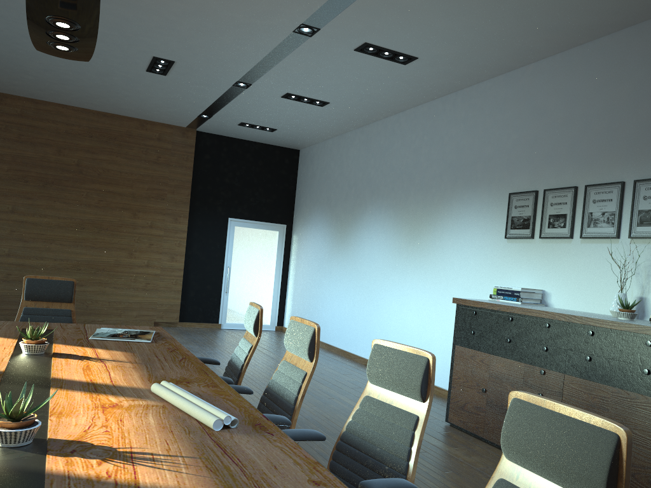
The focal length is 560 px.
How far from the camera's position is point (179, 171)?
10373 millimetres

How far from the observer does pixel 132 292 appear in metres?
10.1

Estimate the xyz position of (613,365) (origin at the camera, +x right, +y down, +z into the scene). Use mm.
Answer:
(1993, 659, 3901)

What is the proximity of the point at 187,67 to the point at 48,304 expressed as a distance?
145 inches

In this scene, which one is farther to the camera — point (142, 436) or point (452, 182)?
point (452, 182)

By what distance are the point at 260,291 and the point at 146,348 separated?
772 cm

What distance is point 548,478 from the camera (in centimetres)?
150

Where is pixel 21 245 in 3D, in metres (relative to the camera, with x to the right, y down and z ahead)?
(-5.04, -0.41, 9.33)

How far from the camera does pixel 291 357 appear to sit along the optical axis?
10.5ft

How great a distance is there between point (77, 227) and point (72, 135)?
1564 millimetres

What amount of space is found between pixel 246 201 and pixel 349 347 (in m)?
3.88

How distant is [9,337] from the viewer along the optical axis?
3.50m

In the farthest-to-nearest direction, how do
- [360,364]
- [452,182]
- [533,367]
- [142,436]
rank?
[360,364]
[452,182]
[533,367]
[142,436]

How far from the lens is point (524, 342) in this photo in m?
4.65

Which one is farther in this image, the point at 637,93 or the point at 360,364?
the point at 360,364

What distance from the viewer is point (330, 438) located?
469 cm

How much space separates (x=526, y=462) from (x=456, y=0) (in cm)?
419

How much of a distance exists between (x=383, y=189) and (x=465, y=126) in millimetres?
1865

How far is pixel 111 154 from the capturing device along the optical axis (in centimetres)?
986

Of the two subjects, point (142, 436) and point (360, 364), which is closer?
point (142, 436)

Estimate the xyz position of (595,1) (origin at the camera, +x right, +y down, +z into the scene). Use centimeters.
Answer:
(214, -213, 447)

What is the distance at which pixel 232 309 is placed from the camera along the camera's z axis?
1106cm

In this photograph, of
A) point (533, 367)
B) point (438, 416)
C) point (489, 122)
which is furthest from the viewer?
point (489, 122)
